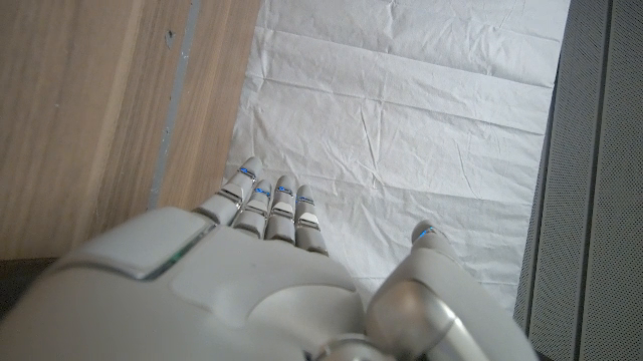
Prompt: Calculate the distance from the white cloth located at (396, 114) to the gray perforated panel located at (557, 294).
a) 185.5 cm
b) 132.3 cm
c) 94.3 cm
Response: b

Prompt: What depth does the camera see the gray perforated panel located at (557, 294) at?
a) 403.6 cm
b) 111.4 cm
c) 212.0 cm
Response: b

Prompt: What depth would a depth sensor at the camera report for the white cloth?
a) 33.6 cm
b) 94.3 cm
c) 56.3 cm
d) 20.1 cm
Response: c

